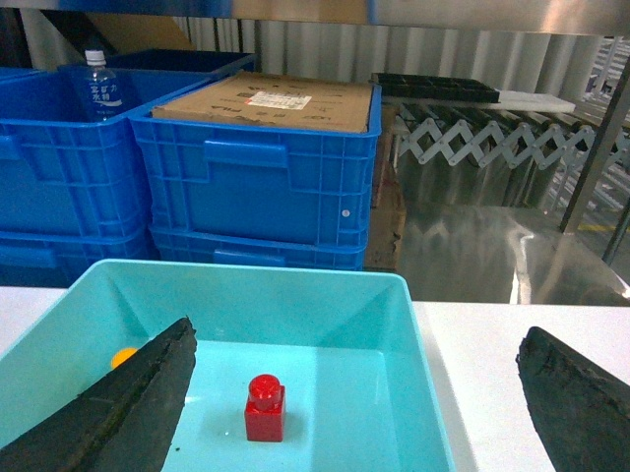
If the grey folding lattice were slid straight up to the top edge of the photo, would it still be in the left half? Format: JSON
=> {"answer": "no"}
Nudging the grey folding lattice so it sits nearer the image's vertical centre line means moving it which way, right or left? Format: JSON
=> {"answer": "left"}
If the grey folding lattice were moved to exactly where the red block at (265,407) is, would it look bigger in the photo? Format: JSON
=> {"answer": "yes"}
